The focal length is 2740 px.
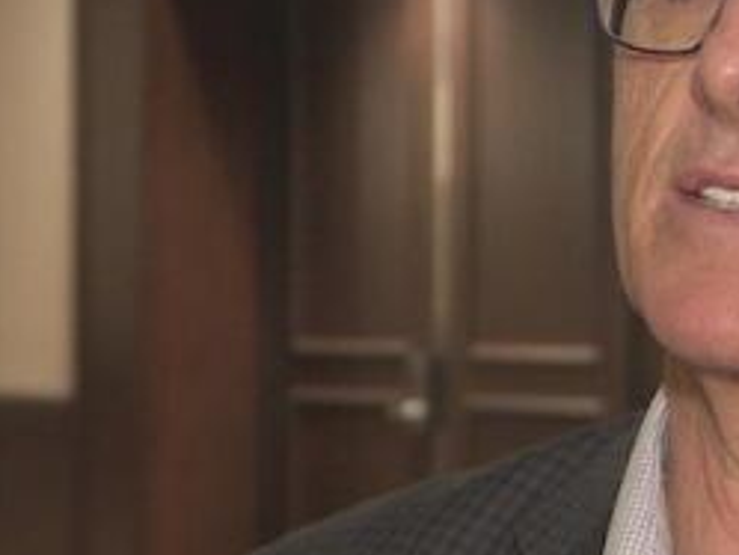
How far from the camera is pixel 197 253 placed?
983 centimetres

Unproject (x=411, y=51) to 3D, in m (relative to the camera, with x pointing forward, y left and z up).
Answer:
(9.47, -0.14, 0.78)

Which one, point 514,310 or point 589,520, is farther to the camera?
point 514,310

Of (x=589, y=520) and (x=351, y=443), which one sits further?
(x=351, y=443)

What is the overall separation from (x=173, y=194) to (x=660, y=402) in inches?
319

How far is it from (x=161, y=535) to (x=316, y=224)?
4.05ft

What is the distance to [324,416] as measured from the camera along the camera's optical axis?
986 centimetres

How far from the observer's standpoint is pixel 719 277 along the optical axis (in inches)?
61.4

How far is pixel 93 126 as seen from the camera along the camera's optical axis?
9.88 meters

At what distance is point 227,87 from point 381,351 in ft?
3.75

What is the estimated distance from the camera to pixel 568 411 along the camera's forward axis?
9.06 m

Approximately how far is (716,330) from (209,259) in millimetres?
8341

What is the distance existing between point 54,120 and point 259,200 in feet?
2.66

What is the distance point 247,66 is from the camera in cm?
995

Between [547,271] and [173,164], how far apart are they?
1.50m

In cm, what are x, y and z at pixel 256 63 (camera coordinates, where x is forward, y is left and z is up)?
(994, 41, 77)

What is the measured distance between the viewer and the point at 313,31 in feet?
32.1

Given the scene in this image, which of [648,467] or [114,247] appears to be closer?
[648,467]

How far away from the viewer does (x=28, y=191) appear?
10.2 metres

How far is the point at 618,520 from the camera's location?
66.5 inches

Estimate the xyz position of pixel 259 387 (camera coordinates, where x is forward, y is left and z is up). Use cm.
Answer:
(995, 39, -40)
